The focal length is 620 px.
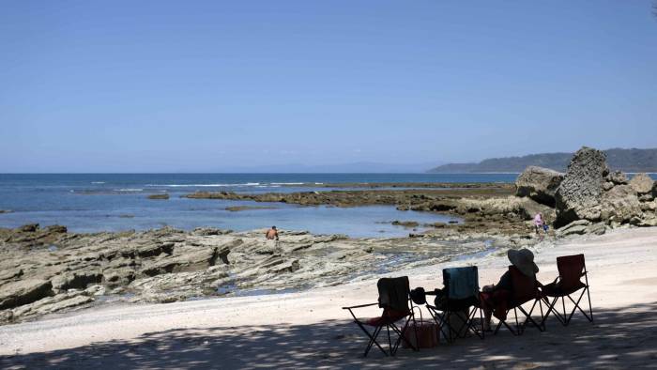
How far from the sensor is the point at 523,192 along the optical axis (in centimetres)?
3653

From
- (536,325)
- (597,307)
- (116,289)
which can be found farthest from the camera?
(116,289)

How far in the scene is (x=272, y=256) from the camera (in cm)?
2100

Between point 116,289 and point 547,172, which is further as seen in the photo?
point 547,172

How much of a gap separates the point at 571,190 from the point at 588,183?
28.7 inches

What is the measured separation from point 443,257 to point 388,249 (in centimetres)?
338

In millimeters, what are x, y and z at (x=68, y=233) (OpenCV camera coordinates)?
(-13851, 2571, 32844)

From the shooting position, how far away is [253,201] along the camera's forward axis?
6606cm

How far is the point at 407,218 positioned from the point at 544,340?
119 ft

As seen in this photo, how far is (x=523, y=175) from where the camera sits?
36.5 metres

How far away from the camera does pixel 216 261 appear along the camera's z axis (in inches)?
831

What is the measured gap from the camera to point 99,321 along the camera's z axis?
39.7 feet

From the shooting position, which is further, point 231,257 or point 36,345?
point 231,257

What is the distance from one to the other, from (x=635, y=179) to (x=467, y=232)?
8.43 m

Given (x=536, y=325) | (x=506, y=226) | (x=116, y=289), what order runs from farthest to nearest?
(x=506, y=226), (x=116, y=289), (x=536, y=325)

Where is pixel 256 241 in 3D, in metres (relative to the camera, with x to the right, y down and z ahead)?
(-2.89, 2.29, 24.86)

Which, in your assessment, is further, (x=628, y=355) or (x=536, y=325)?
(x=536, y=325)

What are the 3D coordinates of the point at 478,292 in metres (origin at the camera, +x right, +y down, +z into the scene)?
(1.78, 1.28, 7.34)

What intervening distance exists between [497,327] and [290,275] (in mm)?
11555

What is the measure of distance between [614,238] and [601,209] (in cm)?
526

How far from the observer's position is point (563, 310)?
27.7 ft

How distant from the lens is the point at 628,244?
18.1 metres

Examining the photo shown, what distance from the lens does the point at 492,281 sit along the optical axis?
13445mm
